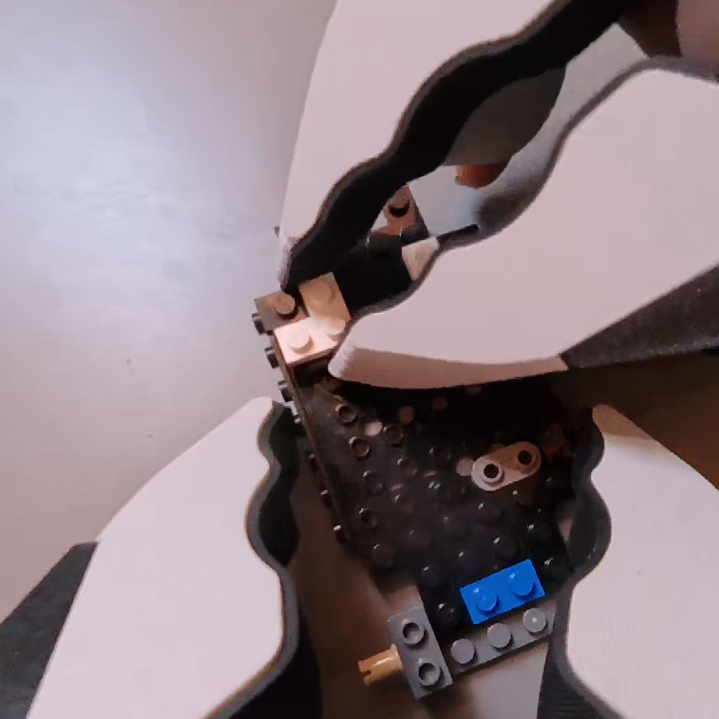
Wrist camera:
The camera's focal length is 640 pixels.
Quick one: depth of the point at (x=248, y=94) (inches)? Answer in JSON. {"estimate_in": 7.2}
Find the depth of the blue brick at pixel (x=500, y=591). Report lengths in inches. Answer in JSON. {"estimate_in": 4.9}
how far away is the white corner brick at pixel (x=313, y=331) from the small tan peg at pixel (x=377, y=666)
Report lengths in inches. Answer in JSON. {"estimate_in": 2.7}
